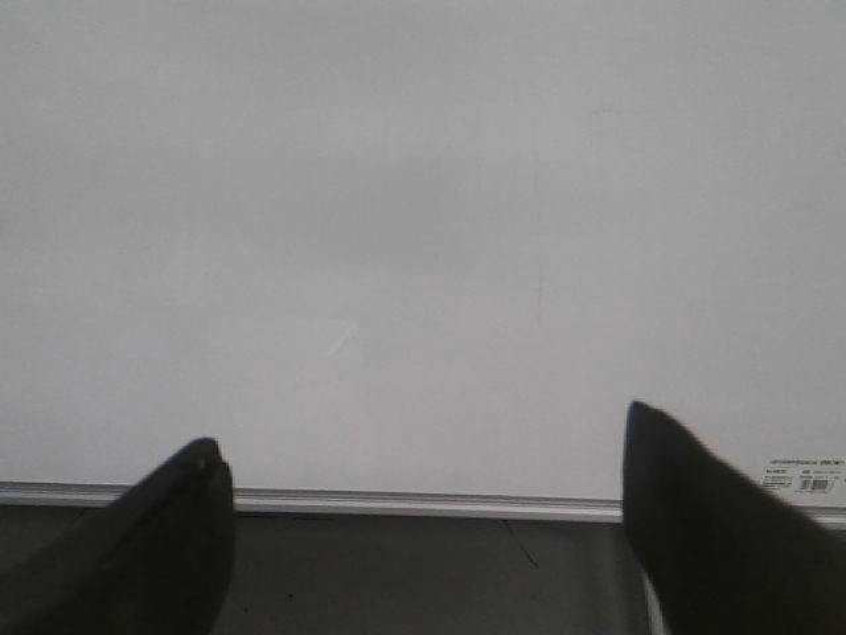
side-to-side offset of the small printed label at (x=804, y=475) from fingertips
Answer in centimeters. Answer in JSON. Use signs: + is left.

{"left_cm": -24.1}

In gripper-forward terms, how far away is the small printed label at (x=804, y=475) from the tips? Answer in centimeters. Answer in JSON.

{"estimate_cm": 25.9}

